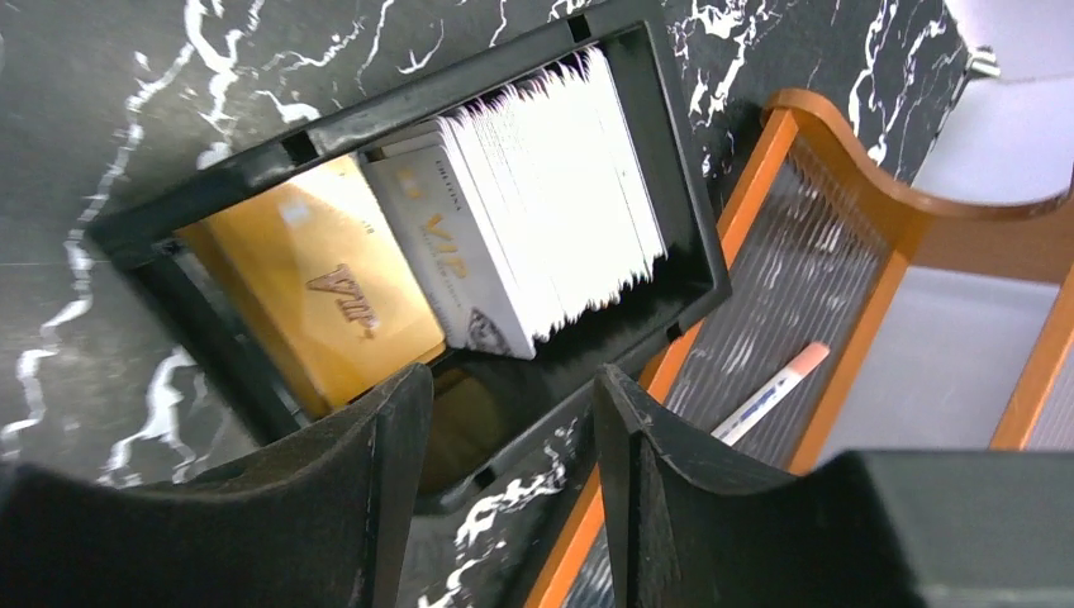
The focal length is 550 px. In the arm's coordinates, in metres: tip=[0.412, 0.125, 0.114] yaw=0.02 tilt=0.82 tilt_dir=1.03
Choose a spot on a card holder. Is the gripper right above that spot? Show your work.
Card holder: pixel (504, 398)
Spot straight below the gripper: (403, 311)
Gap right in the image ~ 0.021 m
Gap up in the image ~ -0.025 m
Image right, in the arm's axes = (cos(yaw), sin(yaw)) = (cos(0.02), sin(0.02)) = (1.000, 0.020)
Image up, in the arm's axes = (-sin(yaw), cos(yaw)) = (-0.020, 1.000)
Move = gap right * image right + gap up * image up = 0.021 * (1.000, 0.020) + (-0.025) * (-0.020, 1.000) = (0.022, -0.025) m
New position = tip + move = (0.412, 0.125) + (0.022, -0.025) = (0.434, 0.100) m
Length of the move = sqrt(0.022**2 + (-0.025)**2) = 0.033 m
Lined up (within 0.02 m)? 0.033 >= 0.02, so no
